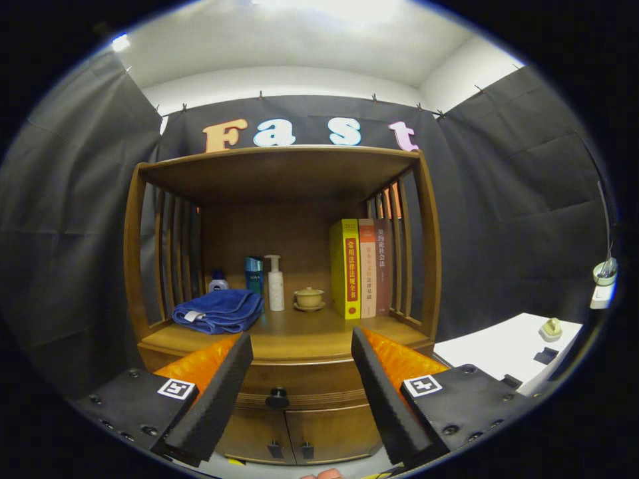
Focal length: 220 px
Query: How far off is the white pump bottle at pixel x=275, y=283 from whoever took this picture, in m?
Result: About 0.597 metres.
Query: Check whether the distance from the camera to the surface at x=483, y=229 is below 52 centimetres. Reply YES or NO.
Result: NO
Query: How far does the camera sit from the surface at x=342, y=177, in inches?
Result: Its depth is about 19.7 inches.
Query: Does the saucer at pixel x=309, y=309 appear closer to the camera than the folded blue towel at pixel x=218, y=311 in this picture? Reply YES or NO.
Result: NO
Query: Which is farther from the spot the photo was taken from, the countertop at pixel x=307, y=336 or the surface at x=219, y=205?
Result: I think the surface at x=219, y=205.
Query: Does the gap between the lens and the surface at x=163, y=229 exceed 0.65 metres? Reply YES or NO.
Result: NO
